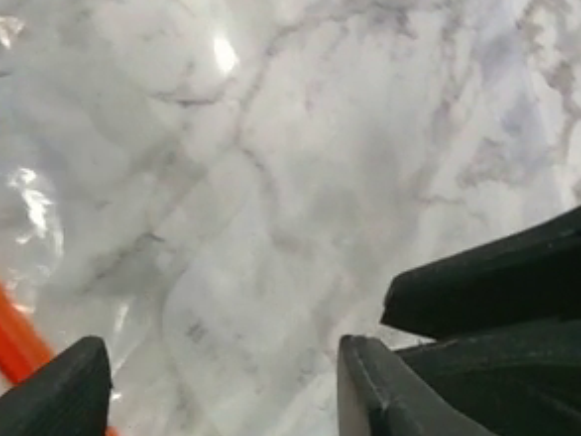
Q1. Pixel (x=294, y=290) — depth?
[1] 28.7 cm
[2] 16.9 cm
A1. [1] 28.7 cm

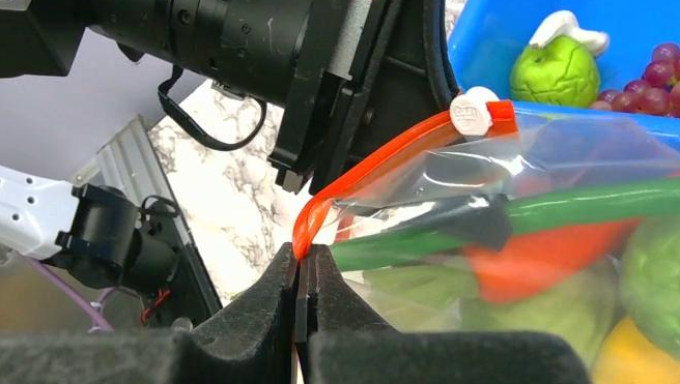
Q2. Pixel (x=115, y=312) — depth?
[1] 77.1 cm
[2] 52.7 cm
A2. [2] 52.7 cm

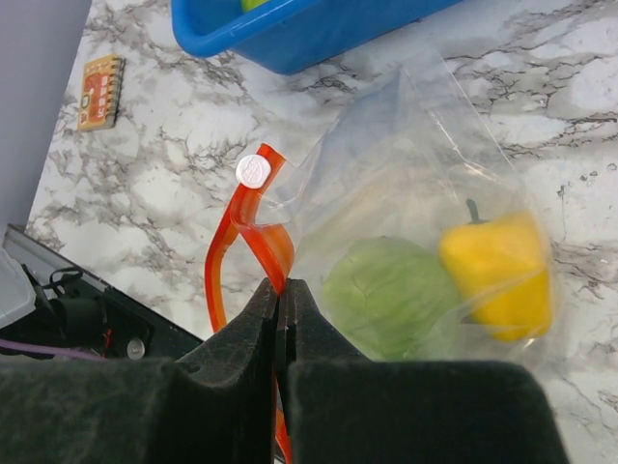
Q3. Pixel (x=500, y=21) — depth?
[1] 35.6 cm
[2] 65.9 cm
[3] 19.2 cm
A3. [1] 35.6 cm

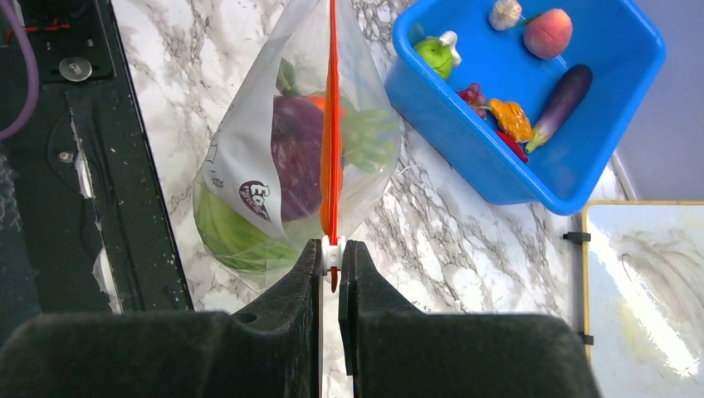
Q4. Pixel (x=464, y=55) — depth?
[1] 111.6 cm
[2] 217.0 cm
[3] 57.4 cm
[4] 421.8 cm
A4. [3] 57.4 cm

